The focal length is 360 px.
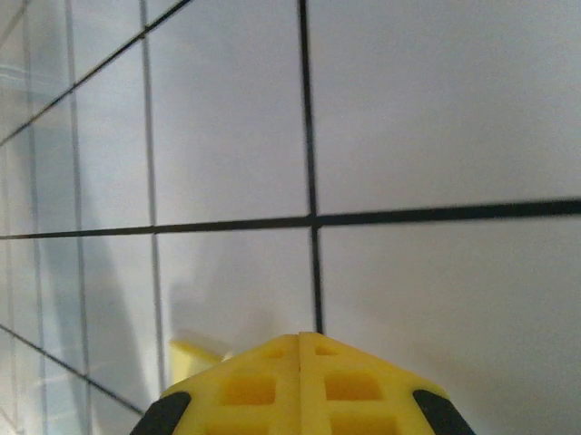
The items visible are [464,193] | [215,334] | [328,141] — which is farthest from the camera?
[215,334]

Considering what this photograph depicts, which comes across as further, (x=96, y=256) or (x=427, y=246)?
(x=96, y=256)

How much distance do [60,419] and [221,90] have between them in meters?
0.296

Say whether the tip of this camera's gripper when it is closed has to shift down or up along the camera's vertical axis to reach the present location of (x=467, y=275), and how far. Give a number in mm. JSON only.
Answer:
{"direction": "up", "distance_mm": 21}

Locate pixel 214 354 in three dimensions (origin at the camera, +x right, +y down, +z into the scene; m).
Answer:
(-0.032, 0.056, 0.151)

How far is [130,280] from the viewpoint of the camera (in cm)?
19.8

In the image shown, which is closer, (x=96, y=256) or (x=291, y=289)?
(x=291, y=289)

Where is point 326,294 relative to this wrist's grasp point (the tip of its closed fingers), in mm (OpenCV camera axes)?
(9, -12, 20)

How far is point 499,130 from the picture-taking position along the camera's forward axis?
0.264 feet

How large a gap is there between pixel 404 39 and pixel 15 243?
0.404m

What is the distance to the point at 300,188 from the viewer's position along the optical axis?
11.8 cm

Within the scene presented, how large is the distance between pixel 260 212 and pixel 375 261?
0.048 meters

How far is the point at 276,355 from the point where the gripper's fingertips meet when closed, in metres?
0.016

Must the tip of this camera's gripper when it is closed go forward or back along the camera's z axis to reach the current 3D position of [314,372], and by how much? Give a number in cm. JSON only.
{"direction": "back", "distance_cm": 2.3}

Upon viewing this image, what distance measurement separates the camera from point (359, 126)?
10.4 centimetres

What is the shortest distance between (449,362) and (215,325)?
0.307 ft

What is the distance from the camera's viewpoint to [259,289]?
0.132 metres

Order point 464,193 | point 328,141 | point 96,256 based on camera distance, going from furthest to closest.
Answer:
point 96,256 > point 328,141 > point 464,193

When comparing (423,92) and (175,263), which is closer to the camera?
(423,92)

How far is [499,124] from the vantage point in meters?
0.081

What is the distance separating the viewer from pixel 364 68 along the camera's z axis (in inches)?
4.00

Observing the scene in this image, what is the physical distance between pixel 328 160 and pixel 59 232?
0.247 metres

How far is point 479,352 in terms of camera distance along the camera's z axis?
0.278 ft

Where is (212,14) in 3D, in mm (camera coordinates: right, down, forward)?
(-31, -84, 144)

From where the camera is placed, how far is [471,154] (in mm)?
84

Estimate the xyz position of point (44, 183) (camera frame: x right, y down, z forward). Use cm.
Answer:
(-20.1, -3.1, 29.1)

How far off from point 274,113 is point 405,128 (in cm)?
4.8
